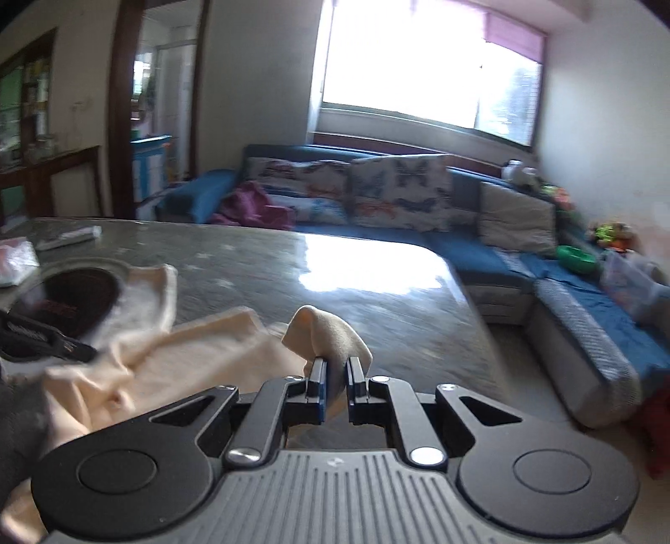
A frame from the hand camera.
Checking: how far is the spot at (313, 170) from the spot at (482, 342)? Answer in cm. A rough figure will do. ~156 cm.
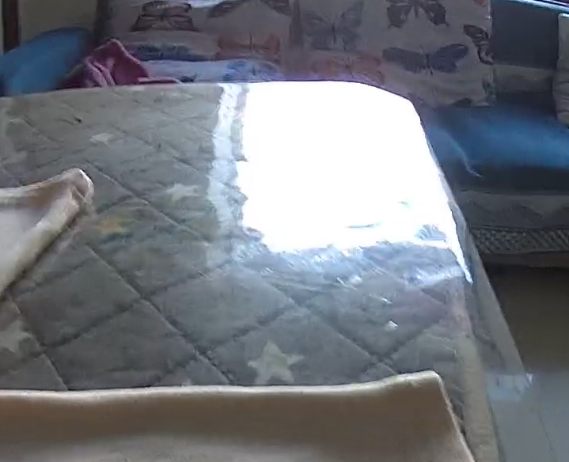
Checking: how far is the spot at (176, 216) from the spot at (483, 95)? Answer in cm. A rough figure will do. ~162 cm.
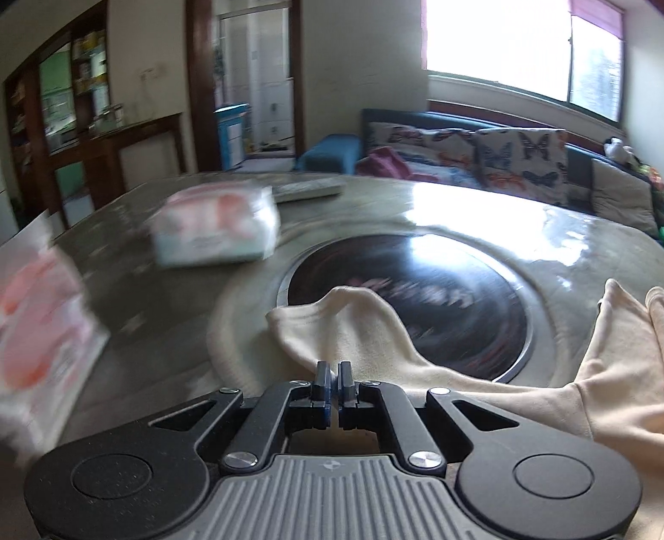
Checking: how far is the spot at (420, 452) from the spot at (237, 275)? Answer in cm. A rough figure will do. ~26 cm.
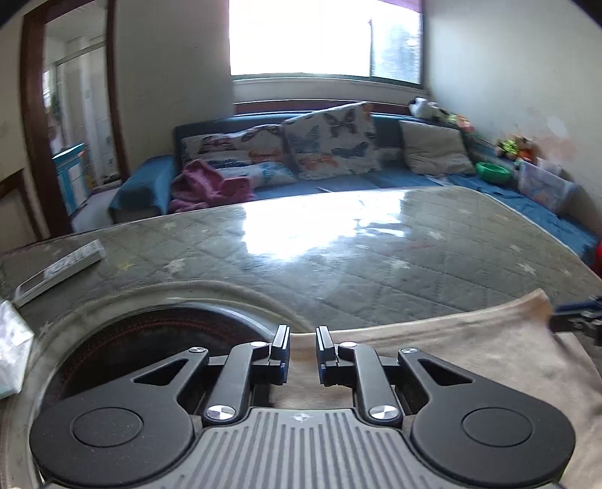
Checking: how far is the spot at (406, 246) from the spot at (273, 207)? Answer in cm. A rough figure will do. ~21 cm.
